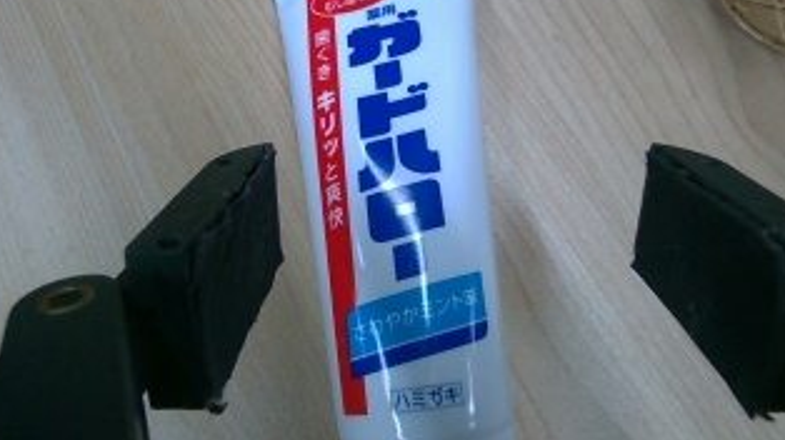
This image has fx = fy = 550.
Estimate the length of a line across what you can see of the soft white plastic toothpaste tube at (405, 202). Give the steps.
Real size ≈ 4.2 cm
Opposite edges: (312, 210), (486, 196)
Apparent size = √((486 - 312)² + (210 - 196)²) = 175 px
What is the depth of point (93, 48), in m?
0.165
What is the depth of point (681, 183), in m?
0.085
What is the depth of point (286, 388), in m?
0.144
